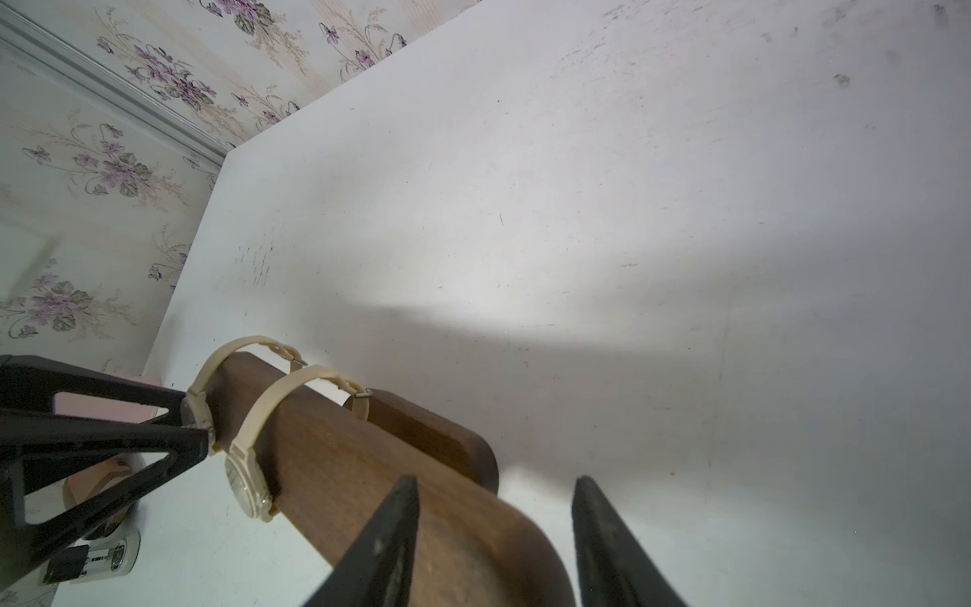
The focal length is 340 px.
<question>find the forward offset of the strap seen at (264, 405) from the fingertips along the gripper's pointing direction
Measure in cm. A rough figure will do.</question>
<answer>roughly 6 cm</answer>
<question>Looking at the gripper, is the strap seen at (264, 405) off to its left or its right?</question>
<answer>left</answer>
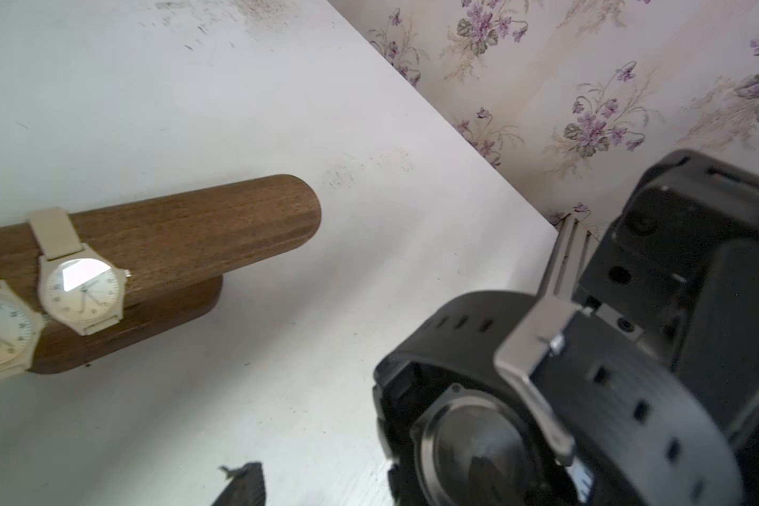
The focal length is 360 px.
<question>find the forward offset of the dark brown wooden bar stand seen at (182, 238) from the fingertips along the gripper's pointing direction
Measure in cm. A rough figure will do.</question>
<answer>roughly 13 cm</answer>
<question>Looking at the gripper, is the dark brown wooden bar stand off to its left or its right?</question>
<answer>left</answer>
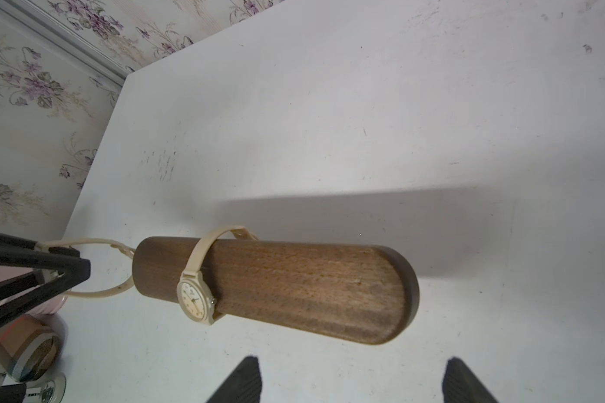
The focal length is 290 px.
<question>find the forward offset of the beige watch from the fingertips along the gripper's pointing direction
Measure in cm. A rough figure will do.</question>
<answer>roughly 10 cm</answer>
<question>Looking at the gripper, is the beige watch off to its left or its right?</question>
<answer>left</answer>
